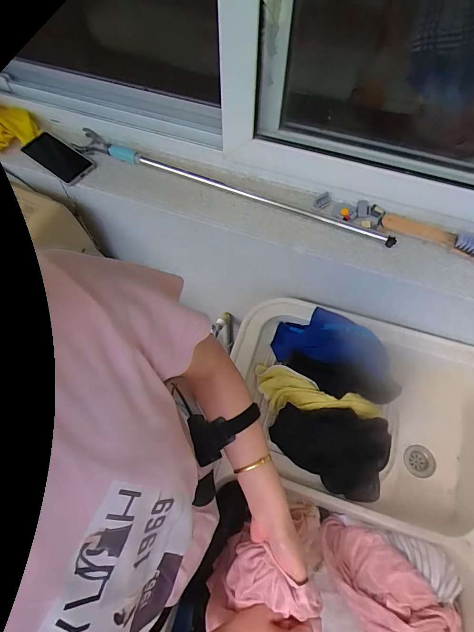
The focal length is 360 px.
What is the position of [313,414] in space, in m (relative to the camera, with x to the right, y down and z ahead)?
(0.147, 0.189, 0.691)

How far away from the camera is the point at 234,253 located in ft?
2.462

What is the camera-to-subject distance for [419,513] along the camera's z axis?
2.383 ft

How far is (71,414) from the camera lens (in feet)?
0.766

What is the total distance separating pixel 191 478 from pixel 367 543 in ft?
1.519

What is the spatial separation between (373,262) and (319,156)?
8.52 inches

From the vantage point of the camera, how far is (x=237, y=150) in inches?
27.48

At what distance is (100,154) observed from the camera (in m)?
0.771

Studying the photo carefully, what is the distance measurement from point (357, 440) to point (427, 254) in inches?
14.55

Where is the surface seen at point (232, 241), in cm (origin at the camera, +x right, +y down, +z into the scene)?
(-0.9, -14.9, 72.8)

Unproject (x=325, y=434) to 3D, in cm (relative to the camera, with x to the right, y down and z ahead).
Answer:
(16.3, 21.9, 66.6)

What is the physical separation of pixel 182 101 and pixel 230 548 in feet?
2.798

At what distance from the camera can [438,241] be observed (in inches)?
26.68

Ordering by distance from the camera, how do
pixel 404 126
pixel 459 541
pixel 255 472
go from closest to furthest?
pixel 255 472 → pixel 459 541 → pixel 404 126

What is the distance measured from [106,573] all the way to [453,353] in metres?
0.708

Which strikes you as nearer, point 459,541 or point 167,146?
point 459,541

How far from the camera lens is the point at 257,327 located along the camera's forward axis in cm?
76.5

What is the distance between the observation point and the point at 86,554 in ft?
0.854

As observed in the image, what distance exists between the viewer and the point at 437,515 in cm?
71.7

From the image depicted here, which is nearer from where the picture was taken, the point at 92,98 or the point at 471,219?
the point at 471,219

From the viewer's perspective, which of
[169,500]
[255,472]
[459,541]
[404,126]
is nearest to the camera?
[169,500]

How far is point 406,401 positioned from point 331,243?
0.372 meters
